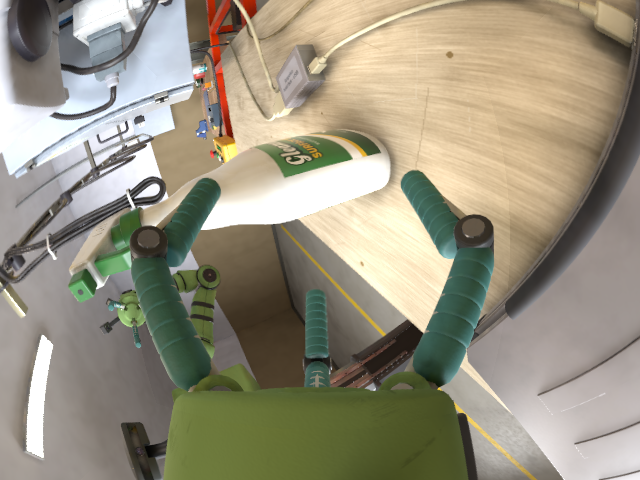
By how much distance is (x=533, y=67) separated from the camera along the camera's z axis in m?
0.067

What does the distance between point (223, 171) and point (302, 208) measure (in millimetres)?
69

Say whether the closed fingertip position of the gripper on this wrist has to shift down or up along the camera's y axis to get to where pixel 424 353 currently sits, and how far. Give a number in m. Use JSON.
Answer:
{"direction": "down", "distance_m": 0.035}

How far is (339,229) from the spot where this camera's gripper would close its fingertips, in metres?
0.205

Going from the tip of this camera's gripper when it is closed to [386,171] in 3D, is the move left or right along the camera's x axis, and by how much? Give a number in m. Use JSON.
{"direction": "right", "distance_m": 0.061}

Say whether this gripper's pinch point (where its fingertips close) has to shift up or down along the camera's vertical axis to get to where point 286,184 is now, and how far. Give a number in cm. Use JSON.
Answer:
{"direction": "up", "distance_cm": 3.1}

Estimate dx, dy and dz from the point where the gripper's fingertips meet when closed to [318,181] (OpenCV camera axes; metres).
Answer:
(0.003, -0.035, 0.037)

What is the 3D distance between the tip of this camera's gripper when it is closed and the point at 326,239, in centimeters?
25.4

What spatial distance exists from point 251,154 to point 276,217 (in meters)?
0.057

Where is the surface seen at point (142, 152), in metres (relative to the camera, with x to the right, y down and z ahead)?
(-2.619, -1.291, 2.737)

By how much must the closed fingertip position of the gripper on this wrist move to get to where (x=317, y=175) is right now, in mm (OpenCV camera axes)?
(2, -39, 35)

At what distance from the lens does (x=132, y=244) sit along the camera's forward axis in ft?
0.199

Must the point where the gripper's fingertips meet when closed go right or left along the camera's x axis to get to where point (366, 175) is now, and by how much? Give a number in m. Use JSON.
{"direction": "right", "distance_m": 0.041}

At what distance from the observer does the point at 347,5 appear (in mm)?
145

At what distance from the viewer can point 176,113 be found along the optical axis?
275.2cm

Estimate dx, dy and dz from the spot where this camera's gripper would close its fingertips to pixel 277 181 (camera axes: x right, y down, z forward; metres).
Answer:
(-0.024, -0.033, 0.026)

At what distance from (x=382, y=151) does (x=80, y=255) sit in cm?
25.1

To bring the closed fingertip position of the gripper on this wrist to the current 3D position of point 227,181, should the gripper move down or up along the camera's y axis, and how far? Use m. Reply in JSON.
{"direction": "up", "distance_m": 0.035}

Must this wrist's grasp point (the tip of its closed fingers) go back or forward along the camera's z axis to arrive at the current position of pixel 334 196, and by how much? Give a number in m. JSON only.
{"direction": "forward", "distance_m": 0.051}

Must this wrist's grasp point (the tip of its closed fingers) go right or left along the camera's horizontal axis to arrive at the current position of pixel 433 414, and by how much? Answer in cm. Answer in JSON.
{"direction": "right", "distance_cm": 2.6}
